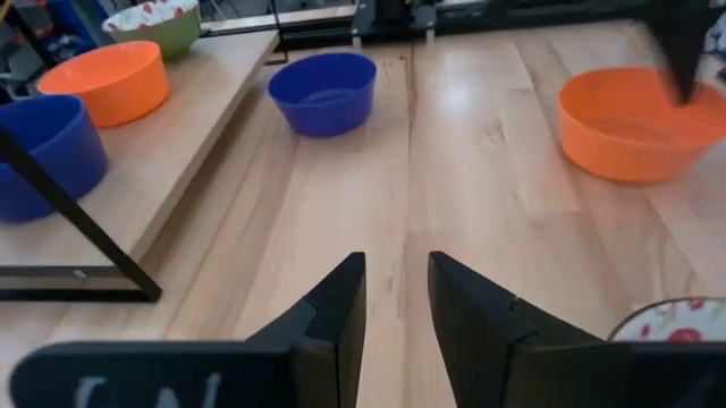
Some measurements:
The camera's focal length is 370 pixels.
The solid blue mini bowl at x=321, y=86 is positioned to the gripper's left.
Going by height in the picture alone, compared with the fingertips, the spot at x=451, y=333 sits lower.
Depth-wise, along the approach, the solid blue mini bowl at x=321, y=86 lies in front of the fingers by 38 centimetres.
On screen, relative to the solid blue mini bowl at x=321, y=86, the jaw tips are lower.
